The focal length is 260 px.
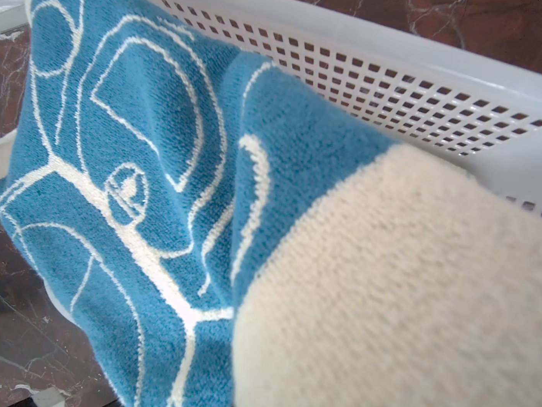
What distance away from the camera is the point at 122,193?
0.404ft

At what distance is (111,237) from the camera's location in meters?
0.128

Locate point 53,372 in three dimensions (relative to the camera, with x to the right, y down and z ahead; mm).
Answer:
(-331, 240, 406)

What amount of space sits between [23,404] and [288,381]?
1.205 feet

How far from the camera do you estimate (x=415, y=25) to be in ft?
0.722

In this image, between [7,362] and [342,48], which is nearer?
[342,48]

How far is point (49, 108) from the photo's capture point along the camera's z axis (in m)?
0.138

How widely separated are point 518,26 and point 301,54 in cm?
19.0

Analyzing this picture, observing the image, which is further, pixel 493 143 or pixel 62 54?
pixel 493 143

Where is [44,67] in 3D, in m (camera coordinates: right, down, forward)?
(-0.115, -0.065, 0.133)

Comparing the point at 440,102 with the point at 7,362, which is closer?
the point at 440,102

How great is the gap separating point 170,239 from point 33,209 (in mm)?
89

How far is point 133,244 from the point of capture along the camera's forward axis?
123 mm

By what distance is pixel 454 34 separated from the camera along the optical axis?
21.4 centimetres

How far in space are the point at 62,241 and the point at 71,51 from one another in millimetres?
89

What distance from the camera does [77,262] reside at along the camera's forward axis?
13.8 cm

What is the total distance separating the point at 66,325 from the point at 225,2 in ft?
1.462

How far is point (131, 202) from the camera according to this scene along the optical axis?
12.2 centimetres

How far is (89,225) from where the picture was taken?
0.437ft

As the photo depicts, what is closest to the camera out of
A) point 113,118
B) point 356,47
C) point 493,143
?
point 113,118

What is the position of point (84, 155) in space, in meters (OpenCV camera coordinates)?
(-0.092, -0.022, 0.131)

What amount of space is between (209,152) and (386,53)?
109mm

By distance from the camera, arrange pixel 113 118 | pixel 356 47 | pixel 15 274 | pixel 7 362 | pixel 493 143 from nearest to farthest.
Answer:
pixel 113 118
pixel 356 47
pixel 493 143
pixel 15 274
pixel 7 362
